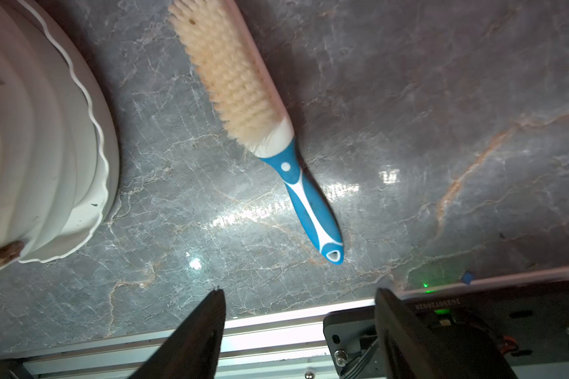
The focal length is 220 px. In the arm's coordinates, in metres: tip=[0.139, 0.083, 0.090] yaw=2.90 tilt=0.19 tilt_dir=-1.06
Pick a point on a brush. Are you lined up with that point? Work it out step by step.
Brush: at (270, 134)
Spot straight below the gripper: (311, 217)
Error right in the image ≈ -0.024 m
Error up in the image ≈ 0.059 m
Image right, in the arm's axes = (cos(yaw), sin(yaw)) = (cos(2.90), sin(2.90)) = (-0.971, 0.239)
Image up, in the arm's axes = (-sin(yaw), cos(yaw)) = (-0.239, -0.971)
Move = error right × image right + error up × image up = -0.024 × (-0.971, 0.239) + 0.059 × (-0.239, -0.971) = (0.009, -0.063) m
Goal = tip + move = (0.139, 0.083) + (0.009, -0.063) = (0.148, 0.020) m
Length of the move = √(0.009² + (-0.063)²) = 0.064 m
Lined up (within 0.02 m)? 0.064 ≥ 0.02, so no
